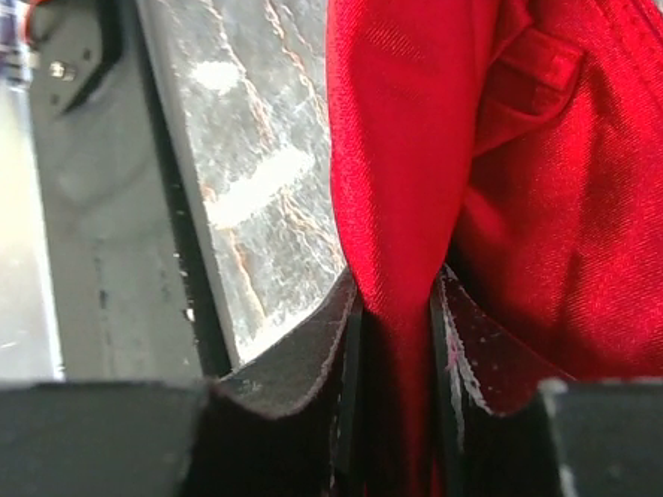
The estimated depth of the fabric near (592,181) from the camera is 12.6 cm.
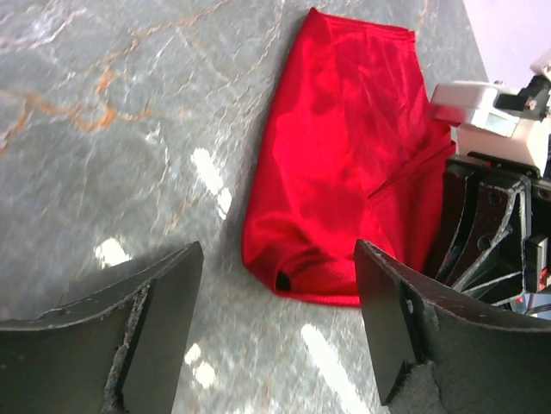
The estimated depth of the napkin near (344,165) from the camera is 22.9 cm.
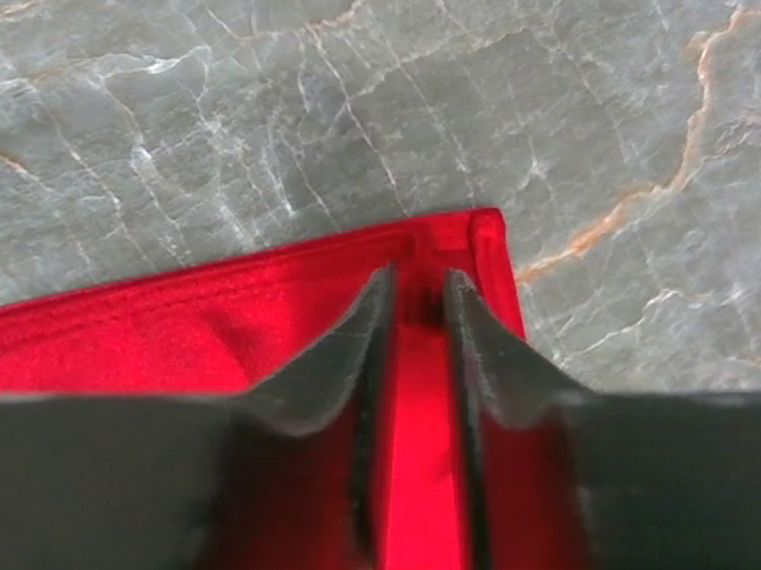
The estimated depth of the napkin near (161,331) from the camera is 14.7 cm.
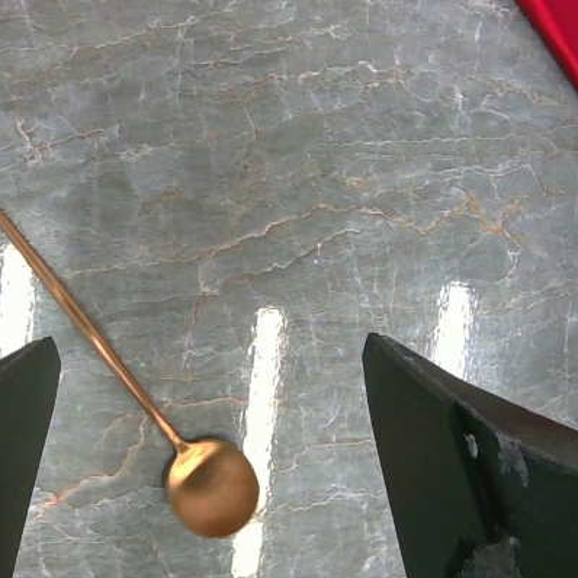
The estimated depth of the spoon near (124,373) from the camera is 30.3 cm.
